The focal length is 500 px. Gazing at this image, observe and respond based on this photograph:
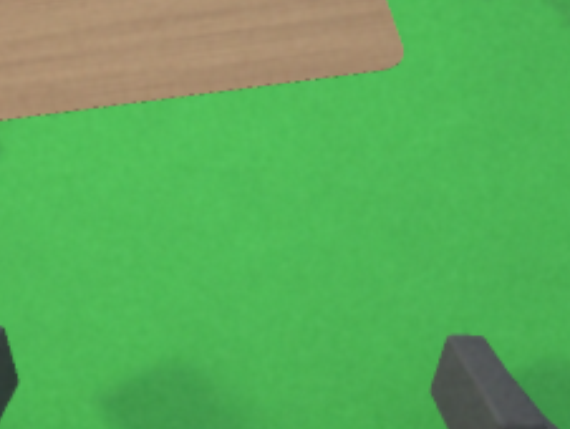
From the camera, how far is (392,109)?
0.181 metres

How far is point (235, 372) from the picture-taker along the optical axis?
12.9 cm

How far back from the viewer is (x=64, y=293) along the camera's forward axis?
0.140 metres

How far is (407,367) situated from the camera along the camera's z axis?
5.19 inches

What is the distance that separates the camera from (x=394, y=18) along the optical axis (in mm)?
207

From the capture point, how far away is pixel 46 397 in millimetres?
123

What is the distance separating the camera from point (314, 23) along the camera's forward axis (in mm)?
205

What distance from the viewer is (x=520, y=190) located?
0.538 feet

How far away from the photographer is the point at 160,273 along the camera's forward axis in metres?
0.144
